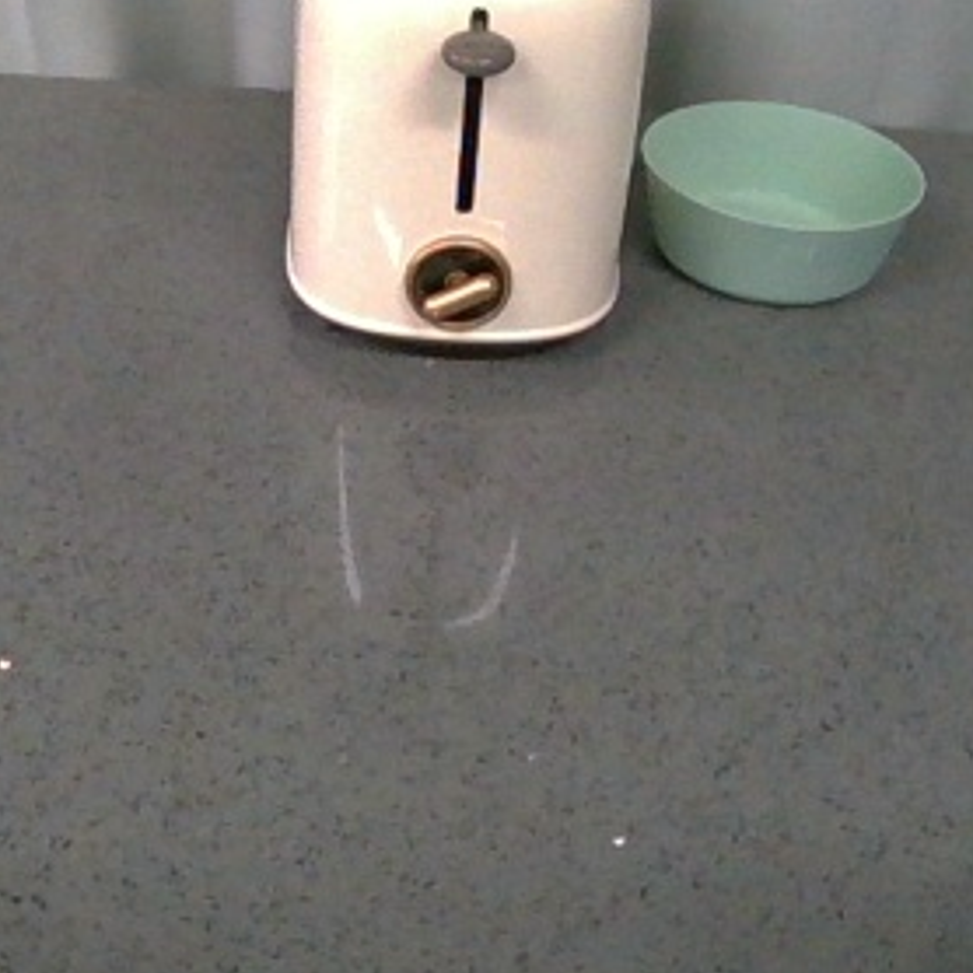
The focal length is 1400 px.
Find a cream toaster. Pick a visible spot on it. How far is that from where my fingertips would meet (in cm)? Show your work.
Where the fingertips would meet: at (426, 590), depth ≈ 10.2 cm
Cream toaster: at (470, 47), depth ≈ 46.3 cm
Forward = object depth - fingertip depth = 46.3 - 10.2 = 36.1 cm
Right of the fingertips ≈ 4.6 cm
Down from the fingertips ≈ -10.4 cm
Total distance = sqrt(forward^2 + right^2 + down^2) = sqrt(36.1^2 + 4.6^2 + (-10.4)^2) = 37.8 cm
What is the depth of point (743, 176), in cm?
67.1
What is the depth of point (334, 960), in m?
0.337
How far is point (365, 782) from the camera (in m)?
0.383
